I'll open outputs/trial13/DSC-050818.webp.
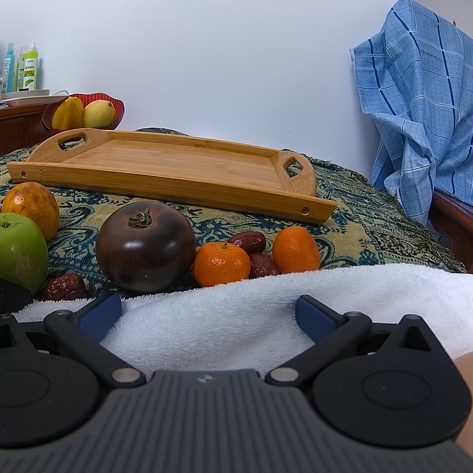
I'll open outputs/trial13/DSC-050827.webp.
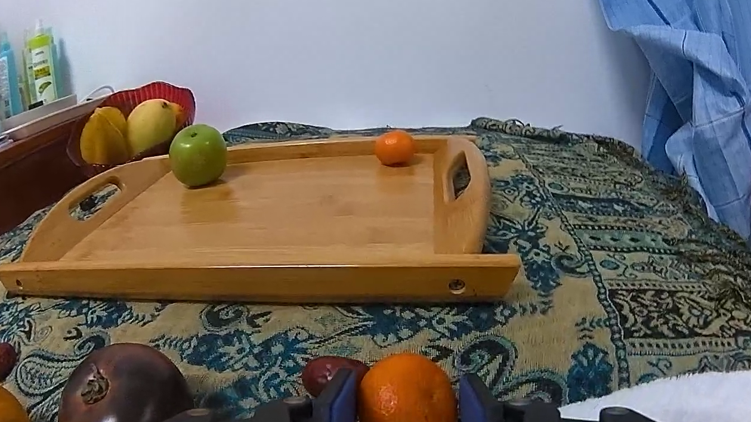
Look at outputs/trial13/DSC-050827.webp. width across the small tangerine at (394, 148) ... 3.9 cm.
